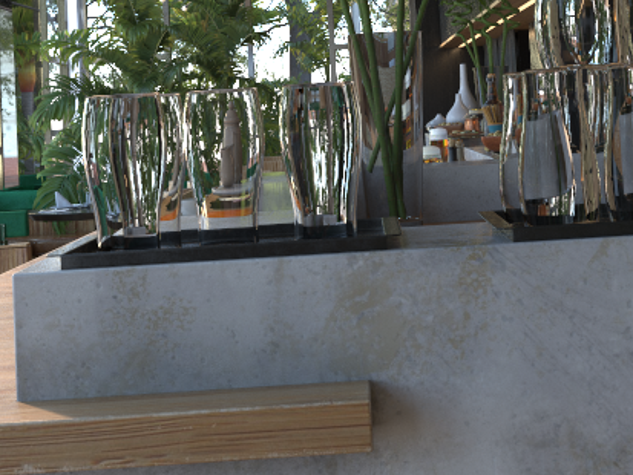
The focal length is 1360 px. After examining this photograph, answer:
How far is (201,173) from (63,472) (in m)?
0.39

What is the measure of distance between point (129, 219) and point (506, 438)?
1.73ft

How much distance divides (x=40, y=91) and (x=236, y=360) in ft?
35.1

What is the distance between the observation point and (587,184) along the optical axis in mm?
1702

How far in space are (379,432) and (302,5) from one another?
573 inches

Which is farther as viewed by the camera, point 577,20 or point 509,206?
point 509,206

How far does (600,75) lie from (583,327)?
355 mm

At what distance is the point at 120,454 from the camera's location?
1.57m

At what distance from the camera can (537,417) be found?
1.67 m

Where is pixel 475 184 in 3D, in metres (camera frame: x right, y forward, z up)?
(0.44, 3.77, 0.15)

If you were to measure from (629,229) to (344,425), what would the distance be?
422mm

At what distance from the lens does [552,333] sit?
166 cm

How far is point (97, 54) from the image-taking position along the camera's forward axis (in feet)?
39.8

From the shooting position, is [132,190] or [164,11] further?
[164,11]

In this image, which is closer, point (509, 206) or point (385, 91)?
point (509, 206)

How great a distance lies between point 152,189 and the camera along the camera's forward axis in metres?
1.71

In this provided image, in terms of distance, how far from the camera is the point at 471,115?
7163mm

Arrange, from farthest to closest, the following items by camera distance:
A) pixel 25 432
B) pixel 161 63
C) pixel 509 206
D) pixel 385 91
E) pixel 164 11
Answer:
pixel 164 11, pixel 161 63, pixel 385 91, pixel 509 206, pixel 25 432

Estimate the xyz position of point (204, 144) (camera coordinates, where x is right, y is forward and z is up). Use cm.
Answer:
(-14, 173, 12)

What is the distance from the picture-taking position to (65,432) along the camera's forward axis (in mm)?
1572

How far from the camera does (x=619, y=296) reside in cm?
166

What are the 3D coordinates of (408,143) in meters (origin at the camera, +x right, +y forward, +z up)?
(0.24, 3.53, 0.24)

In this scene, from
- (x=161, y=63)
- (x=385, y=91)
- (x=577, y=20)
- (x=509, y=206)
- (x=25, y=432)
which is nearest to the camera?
(x=25, y=432)
